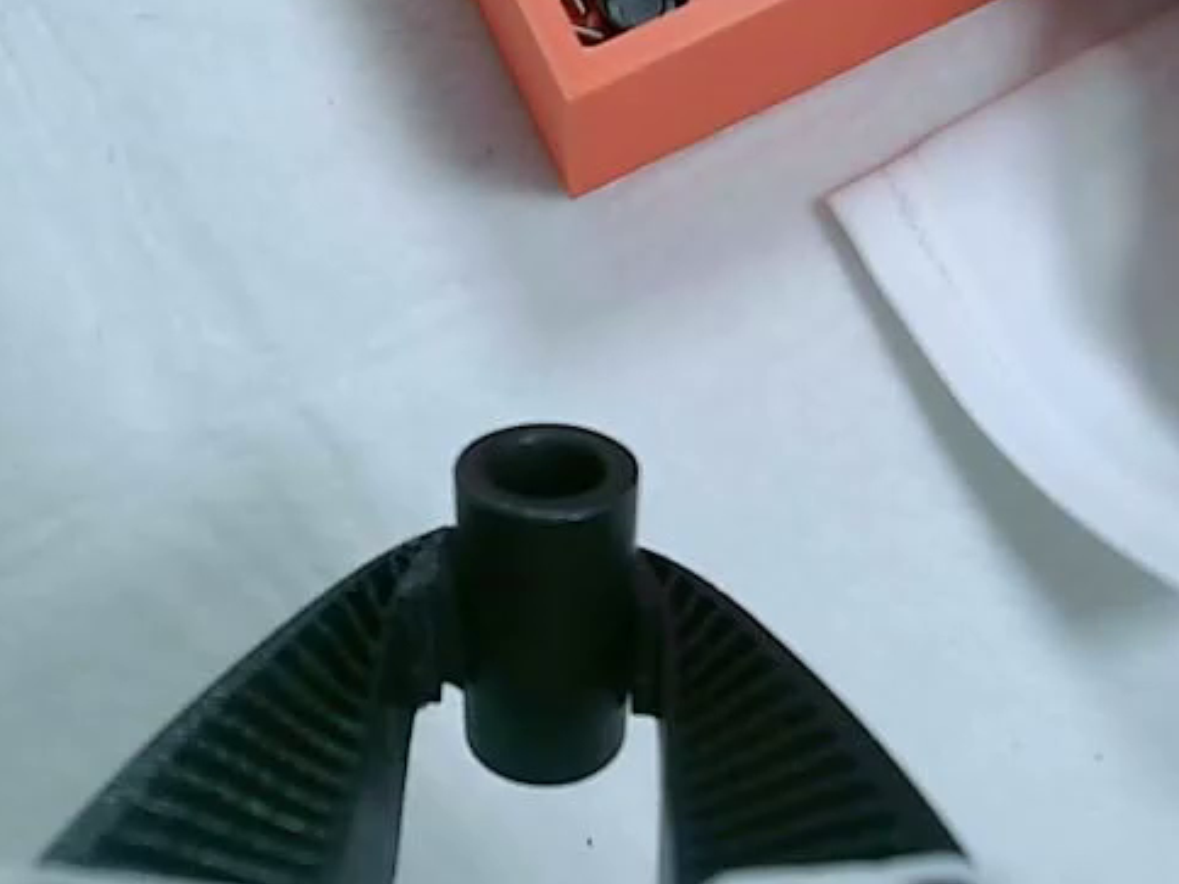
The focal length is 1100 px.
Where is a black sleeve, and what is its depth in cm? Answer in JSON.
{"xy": [544, 592], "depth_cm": 12.1}
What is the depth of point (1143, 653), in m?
0.19
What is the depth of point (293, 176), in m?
0.20
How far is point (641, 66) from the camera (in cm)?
14.5
